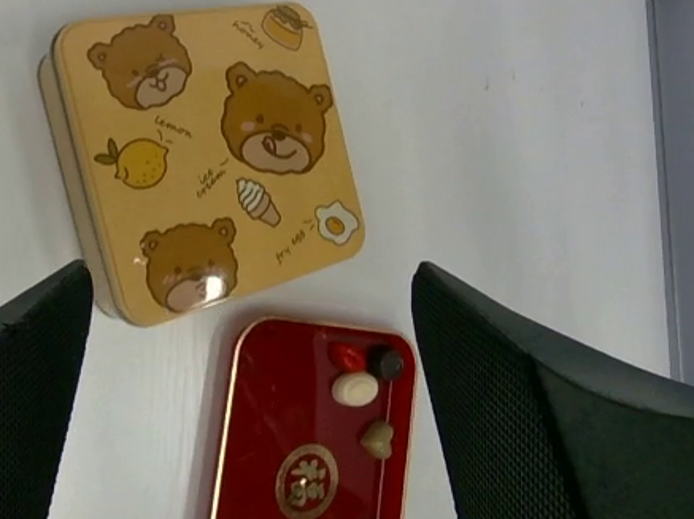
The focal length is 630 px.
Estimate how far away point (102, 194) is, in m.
0.349
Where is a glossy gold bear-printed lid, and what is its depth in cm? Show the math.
Pixel: (205, 126)
Endpoints: (177, 14), (246, 293)
Span in the image = sqrt((246 - 177)^2 + (293 - 14)^2) = 287 px
True span: about 17.7 cm
Depth = focal length * true span / span in the image = 630 * 17.7 / 287 = 38.9 cm
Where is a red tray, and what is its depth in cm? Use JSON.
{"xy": [286, 421], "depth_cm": 45.8}
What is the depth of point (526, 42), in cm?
64.0
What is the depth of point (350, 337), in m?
0.492
